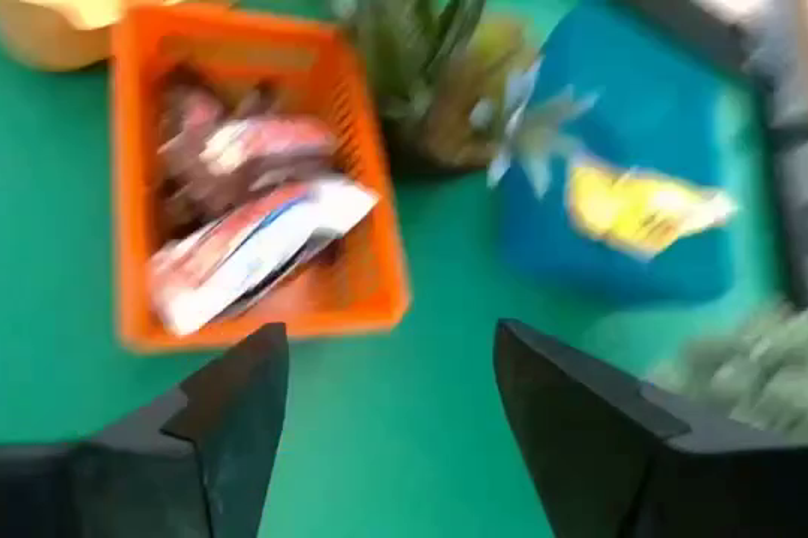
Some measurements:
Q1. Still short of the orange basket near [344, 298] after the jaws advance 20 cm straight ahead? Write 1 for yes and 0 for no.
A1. 0

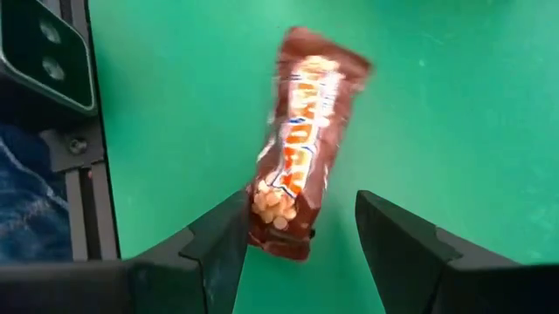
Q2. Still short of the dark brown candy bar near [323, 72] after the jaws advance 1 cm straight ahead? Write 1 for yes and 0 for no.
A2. 1

